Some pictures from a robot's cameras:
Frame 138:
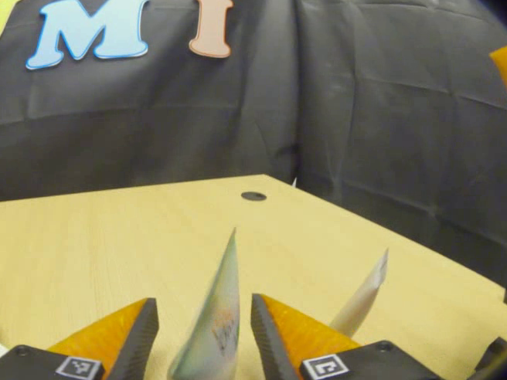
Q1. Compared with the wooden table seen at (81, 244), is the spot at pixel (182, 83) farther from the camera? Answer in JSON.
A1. {"result": true}

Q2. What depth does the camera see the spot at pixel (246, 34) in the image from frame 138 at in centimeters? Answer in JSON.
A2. {"result_cm": 79.2}

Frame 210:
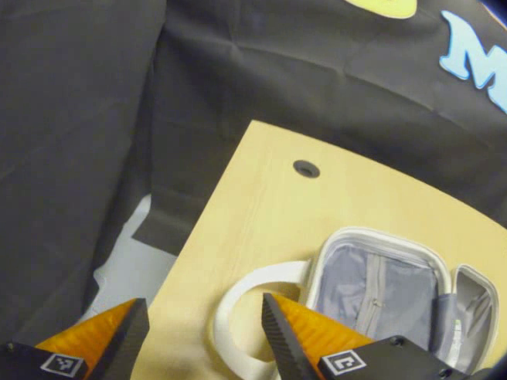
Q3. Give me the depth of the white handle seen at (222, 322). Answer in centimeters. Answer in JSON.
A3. {"result_cm": 22.3}

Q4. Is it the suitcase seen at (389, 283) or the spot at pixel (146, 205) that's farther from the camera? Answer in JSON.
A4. {"result": "spot at pixel (146, 205)"}

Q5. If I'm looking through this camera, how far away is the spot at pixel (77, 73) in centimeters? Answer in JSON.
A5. {"result_cm": 43.6}

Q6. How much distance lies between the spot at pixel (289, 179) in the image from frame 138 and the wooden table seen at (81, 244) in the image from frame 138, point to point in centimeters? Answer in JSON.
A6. {"result_cm": 88.0}

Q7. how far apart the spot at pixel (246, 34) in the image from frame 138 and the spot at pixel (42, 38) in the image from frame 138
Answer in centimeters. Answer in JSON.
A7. {"result_cm": 74.7}

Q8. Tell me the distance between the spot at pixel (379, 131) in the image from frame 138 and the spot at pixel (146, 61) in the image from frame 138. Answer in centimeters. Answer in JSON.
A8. {"result_cm": 87.2}

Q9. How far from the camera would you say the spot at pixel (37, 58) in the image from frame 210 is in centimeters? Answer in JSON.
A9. {"result_cm": 29.7}

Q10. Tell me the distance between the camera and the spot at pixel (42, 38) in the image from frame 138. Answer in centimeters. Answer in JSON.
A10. {"result_cm": 41.1}

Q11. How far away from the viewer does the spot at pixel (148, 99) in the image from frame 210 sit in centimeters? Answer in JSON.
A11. {"result_cm": 87.7}

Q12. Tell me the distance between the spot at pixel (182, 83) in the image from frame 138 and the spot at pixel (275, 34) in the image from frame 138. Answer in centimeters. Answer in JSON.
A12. {"result_cm": 49.9}

